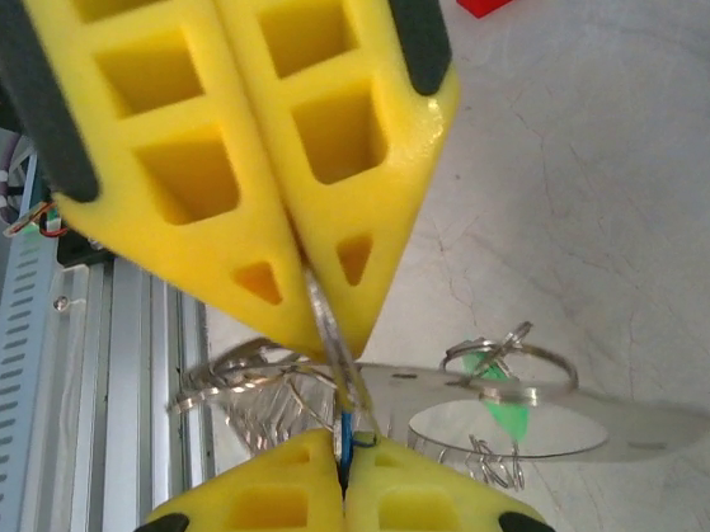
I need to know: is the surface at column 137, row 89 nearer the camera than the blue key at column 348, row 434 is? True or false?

true

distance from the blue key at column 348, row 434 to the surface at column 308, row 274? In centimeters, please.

~3.3 centimeters

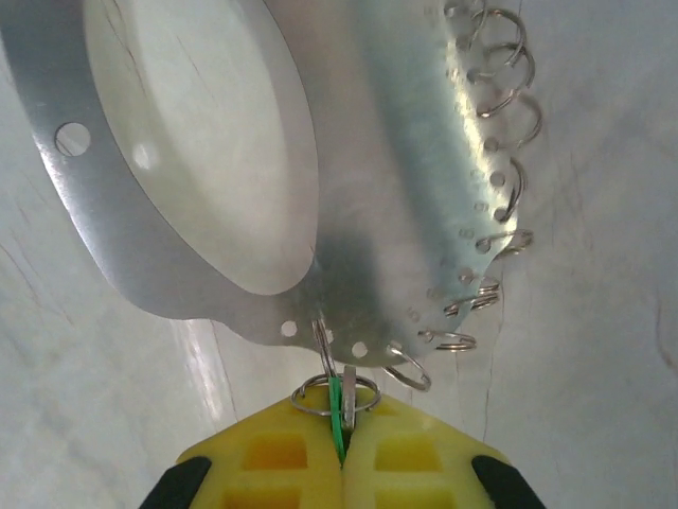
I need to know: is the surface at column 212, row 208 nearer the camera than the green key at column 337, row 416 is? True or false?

false

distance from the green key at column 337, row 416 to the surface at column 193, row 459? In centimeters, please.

~2.6 centimeters

